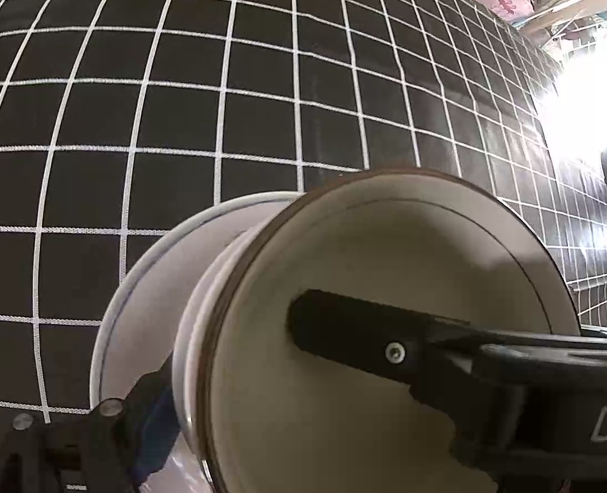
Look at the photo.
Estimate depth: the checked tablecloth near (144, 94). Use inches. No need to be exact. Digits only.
6
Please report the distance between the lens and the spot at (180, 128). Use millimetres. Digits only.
169
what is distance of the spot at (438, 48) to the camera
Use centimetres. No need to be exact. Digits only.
29
